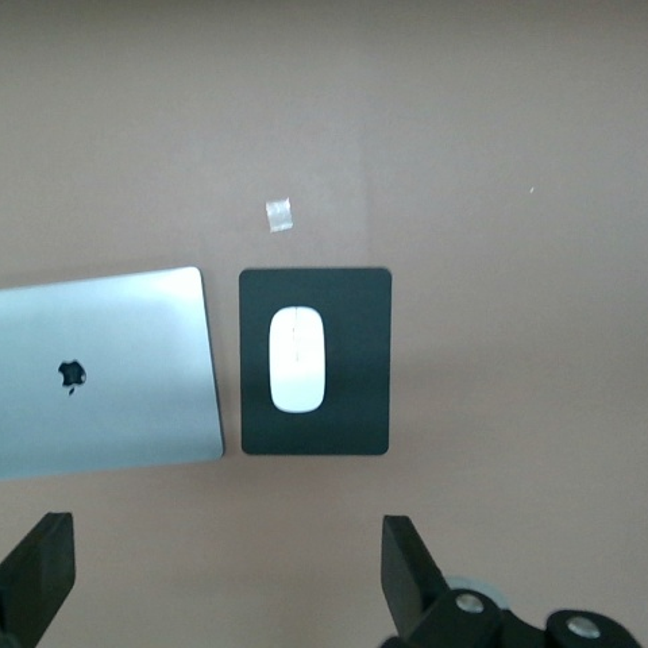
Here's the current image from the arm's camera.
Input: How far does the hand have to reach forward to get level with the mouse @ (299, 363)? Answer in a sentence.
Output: Along the gripper's pointing direction, the mouse @ (299, 363) lies ahead of the fingertips by 0.400 m.
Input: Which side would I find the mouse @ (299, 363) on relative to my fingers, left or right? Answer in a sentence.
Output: In the photo, the mouse @ (299, 363) is found to the right of the gripper.
